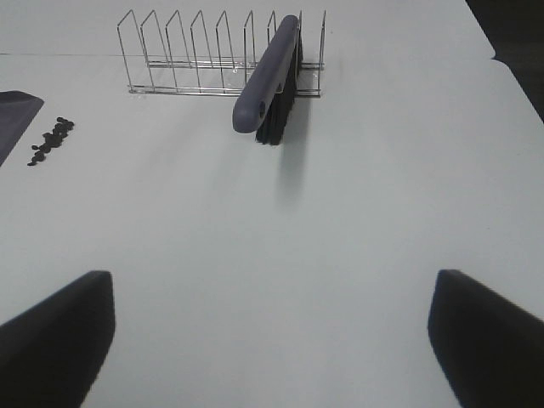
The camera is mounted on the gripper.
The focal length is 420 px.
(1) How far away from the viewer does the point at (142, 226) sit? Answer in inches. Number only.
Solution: 18.4
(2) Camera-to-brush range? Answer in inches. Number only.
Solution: 18.3
